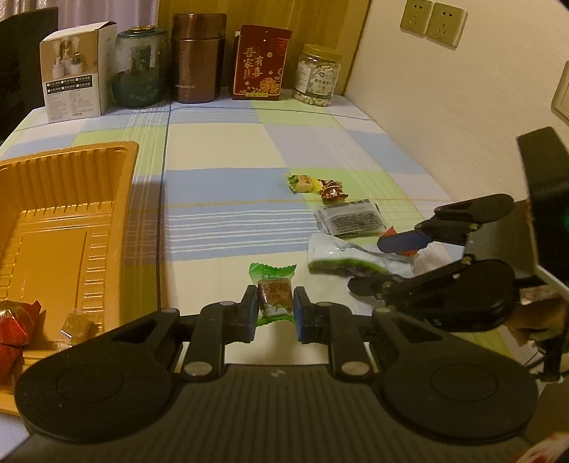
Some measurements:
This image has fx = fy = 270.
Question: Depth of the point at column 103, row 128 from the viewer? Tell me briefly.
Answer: Roughly 37.4 cm from the viewpoint.

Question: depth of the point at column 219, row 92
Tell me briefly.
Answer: Estimated at 54.3 cm.

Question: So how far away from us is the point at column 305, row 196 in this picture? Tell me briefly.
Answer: The camera is 33.6 cm from the point at column 305, row 196.

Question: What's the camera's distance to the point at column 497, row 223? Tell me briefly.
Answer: Its depth is about 16.0 cm.

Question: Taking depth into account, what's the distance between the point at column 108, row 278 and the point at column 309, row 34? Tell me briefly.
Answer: Somewhere around 66.6 cm.

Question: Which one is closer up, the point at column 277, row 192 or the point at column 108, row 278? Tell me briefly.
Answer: The point at column 108, row 278 is closer to the camera.

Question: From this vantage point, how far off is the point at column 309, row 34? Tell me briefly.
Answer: Depth: 52.8 cm.

